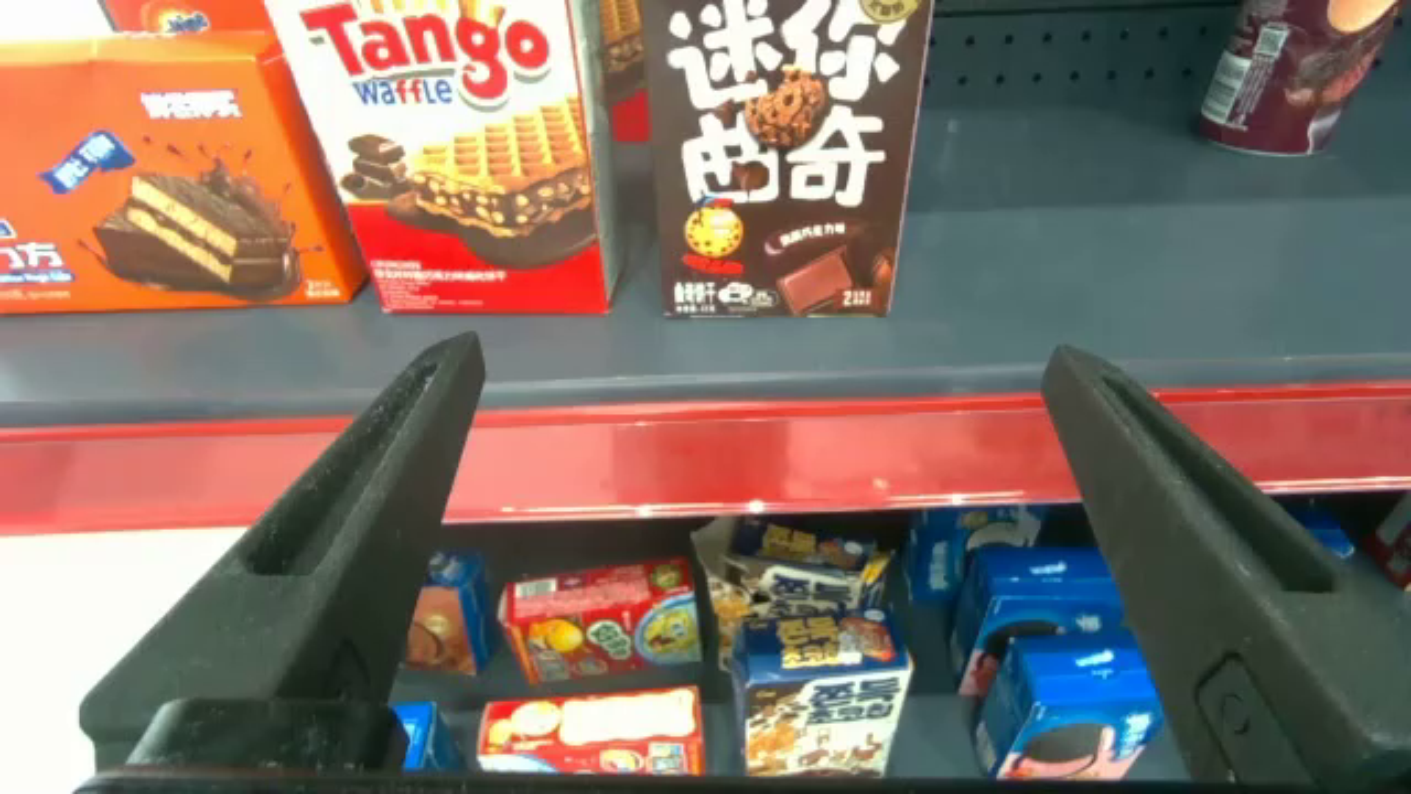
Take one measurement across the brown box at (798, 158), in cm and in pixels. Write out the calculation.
Actual size ≈ 8.9 cm
Opposite edges: (655, 158), (909, 158)
Apparent size = 909 - 655 = 254 px
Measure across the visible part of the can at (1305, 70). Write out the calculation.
Actual size ≈ 7.4 cm
Opposite edges: (1230, 39), (1352, 91)
Apparent size = √((1352 - 1230)² + (91 - 39)²) = 133 px
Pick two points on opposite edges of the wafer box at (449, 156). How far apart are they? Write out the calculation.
Actual size ≈ 10.1 cm
Opposite edges: (325, 156), (609, 156)
Apparent size = 609 - 325 = 284 px
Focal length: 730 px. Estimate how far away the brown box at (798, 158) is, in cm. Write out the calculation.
Distance from the camera = focal length × actual size / apparent size = 730 × 8.9 / 254 = 25.6 cm
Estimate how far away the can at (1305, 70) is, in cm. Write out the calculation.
Distance from the camera = focal length × actual size / apparent size = 730 × 7.4 / 133 = 40.6 cm
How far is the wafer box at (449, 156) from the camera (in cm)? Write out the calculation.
Distance from the camera = focal length × actual size / apparent size = 730 × 10.1 / 284 = 26.0 cm
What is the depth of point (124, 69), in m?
0.247
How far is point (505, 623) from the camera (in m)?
0.541
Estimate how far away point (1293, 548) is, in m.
0.083
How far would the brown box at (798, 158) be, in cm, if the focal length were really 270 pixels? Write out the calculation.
Distance from the camera = focal length × actual size / apparent size = 270 × 8.9 / 254 = 9.5 cm
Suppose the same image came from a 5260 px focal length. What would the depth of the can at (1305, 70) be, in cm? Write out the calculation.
Distance from the camera = focal length × actual size / apparent size = 5260 × 7.4 / 133 = 292.7 cm
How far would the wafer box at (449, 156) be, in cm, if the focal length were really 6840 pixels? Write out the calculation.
Distance from the camera = focal length × actual size / apparent size = 6840 × 10.1 / 284 = 243.3 cm
